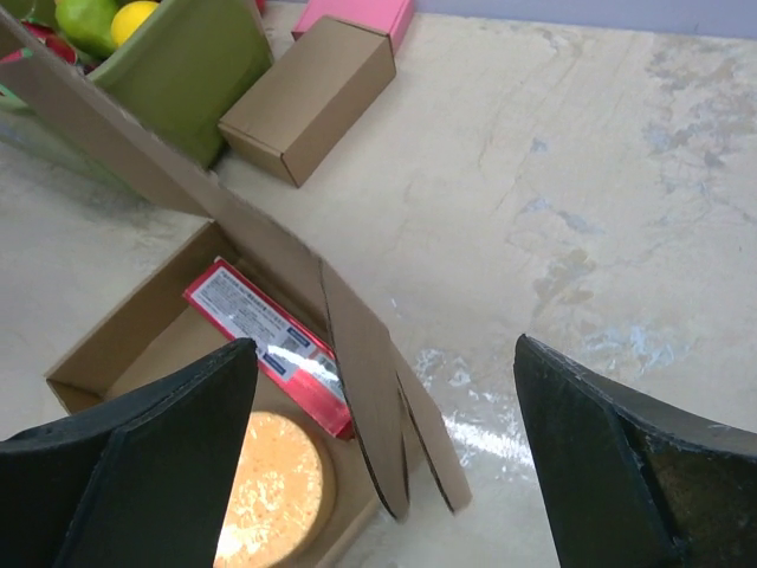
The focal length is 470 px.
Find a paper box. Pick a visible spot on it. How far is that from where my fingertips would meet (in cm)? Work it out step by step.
Where the fingertips would meet: at (383, 347), depth: about 14.9 cm
Paper box: at (296, 113), depth: about 45.6 cm
Forward = object depth - fingertip depth = 45.6 - 14.9 = 30.7 cm
Right of the fingertips: about -8.9 cm
Down from the fingertips: about -19.3 cm
Distance = sqrt(forward^2 + right^2 + down^2) = sqrt(30.7^2 + (-8.9)^2 + (-19.3)^2) = 37.3 cm
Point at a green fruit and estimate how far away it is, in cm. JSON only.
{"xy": [85, 20], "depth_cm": 50.0}
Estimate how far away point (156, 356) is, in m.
0.42
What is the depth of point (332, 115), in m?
0.47
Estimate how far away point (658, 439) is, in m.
0.07
